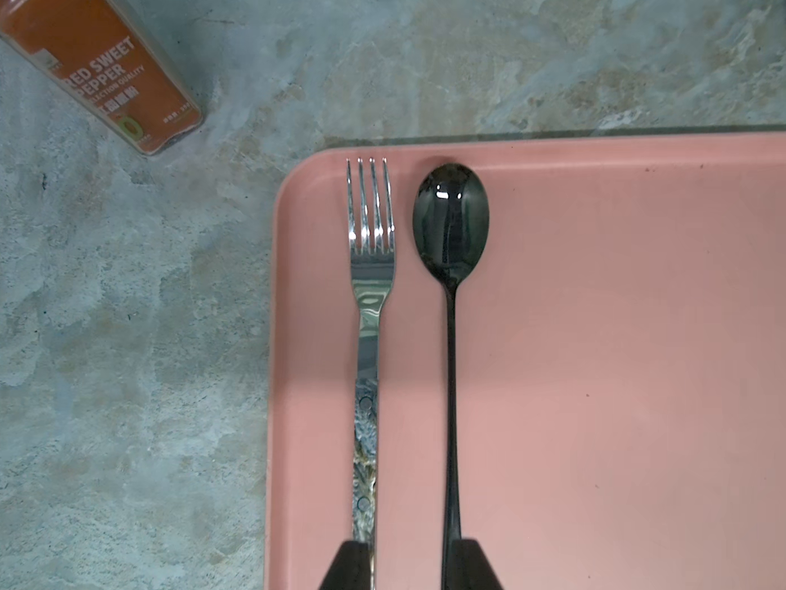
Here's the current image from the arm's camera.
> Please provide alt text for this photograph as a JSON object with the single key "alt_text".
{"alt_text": "Overhead view of a silver fork and a dark long-handled spoon on a pink tray, with a container of red sweet pepper on the mottled surface nearby."}
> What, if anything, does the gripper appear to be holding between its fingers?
The gripper does not appear to be holding anything, as its fingers are open.
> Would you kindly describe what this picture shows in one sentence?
The picture shows a metal fork and a dark, shiny spoon lying side by side on a pink tray, with a spice container labelled as red sweet pepper on the grey-green surface beside it and two dark gripper fingertips at the lower edge.
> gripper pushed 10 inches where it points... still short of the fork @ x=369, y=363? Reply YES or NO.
NO
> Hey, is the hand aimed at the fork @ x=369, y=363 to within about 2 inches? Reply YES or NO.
YES
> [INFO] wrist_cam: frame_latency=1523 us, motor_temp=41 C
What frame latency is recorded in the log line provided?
The recorded frame latency is 1523 us.
